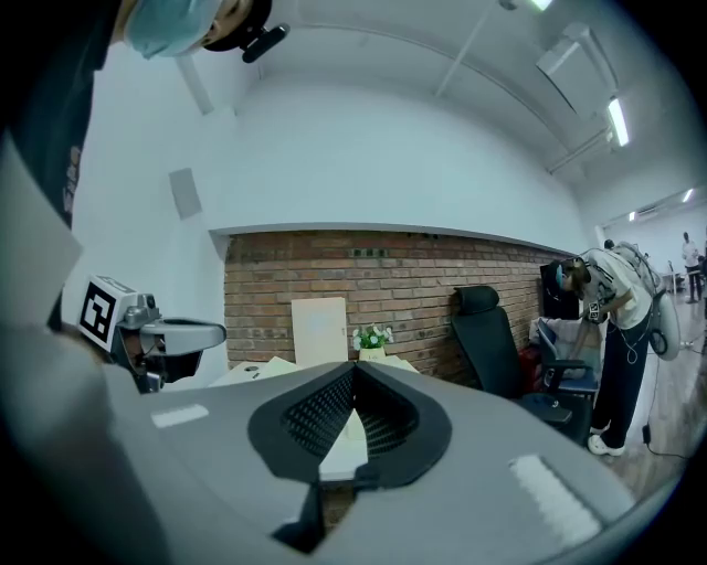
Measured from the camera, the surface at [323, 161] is 76 cm away.
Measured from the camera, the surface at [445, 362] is 88 cm away.
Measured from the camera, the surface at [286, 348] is 77 cm away.
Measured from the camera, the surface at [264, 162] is 69 cm away.
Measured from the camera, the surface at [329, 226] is 79 cm away.
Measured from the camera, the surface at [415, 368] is 85 cm away.
